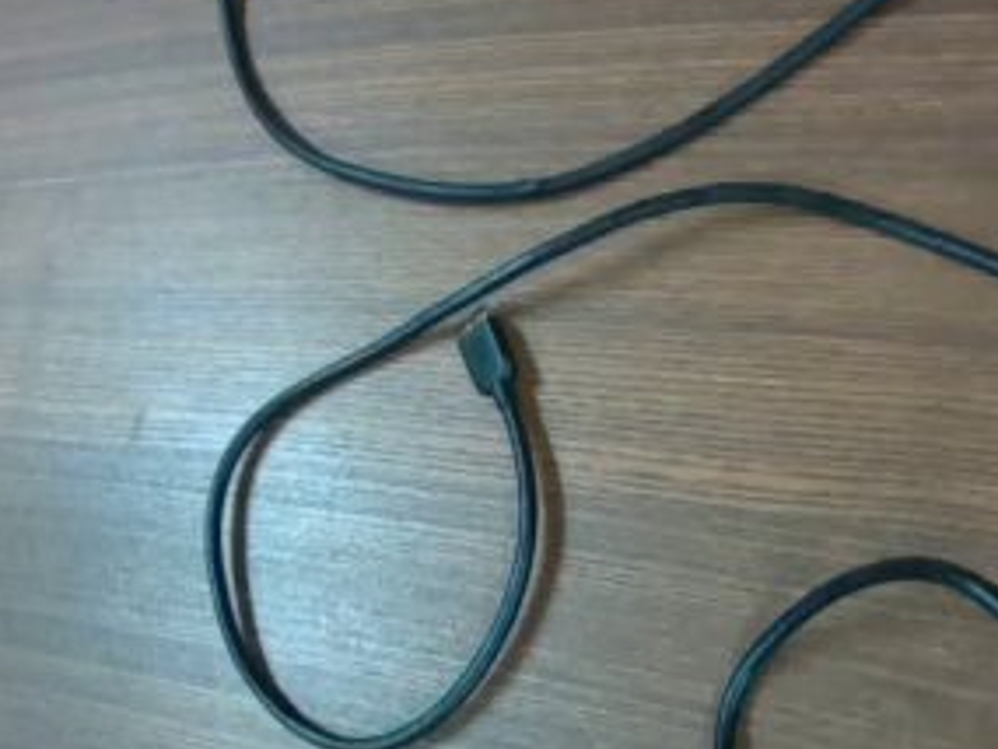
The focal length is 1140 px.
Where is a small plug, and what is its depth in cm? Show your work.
Location: (488, 362)
Opposite edges: (476, 317), (500, 401)
Apparent span = √((500 - 476)² + (401 - 317)²) = 87 px
Actual span ≈ 2.8 cm
Depth = focal length × actual span / apparent span = 1140 × 2.8 / 87 = 36.7 cm
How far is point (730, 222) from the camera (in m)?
0.338
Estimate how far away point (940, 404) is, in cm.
30.4
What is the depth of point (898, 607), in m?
0.297
